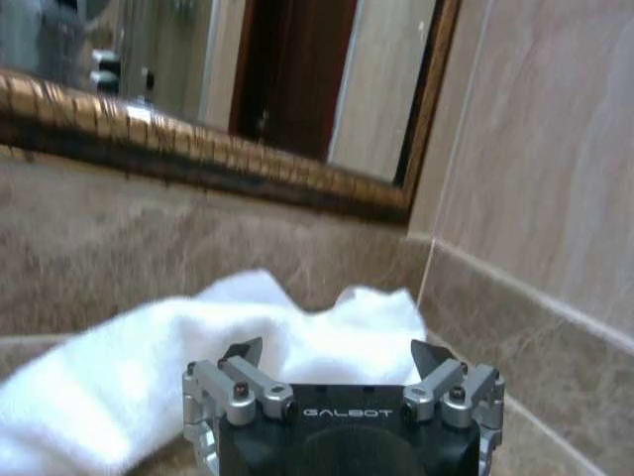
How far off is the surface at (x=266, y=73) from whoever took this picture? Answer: 133.9 cm
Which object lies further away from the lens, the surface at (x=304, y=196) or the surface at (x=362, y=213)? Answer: the surface at (x=362, y=213)
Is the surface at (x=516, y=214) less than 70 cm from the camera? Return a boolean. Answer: true
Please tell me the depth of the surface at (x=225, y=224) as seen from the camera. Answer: 36.6 cm
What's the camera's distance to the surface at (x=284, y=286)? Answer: 42.4 cm
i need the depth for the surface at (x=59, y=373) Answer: 22.3 cm
